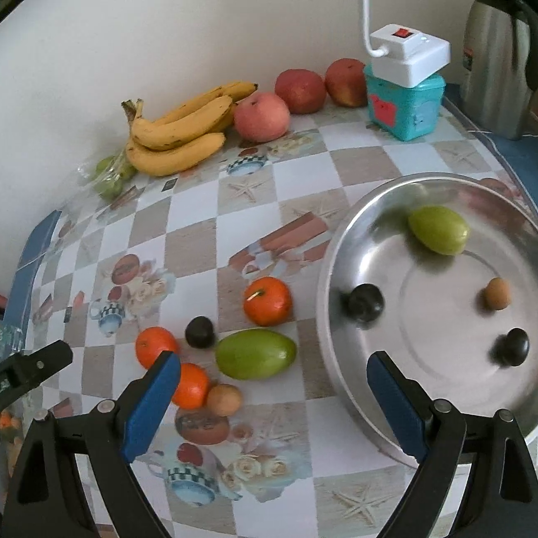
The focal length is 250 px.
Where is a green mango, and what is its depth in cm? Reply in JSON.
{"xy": [253, 354], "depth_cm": 16.6}
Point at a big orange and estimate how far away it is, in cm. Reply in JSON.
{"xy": [154, 340], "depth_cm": 19.1}
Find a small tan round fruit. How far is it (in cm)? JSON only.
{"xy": [223, 398], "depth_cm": 16.7}
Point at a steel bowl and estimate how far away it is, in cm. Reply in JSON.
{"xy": [437, 329], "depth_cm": 16.3}
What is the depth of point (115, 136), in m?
0.374
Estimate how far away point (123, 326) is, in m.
0.247
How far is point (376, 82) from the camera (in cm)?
20.0
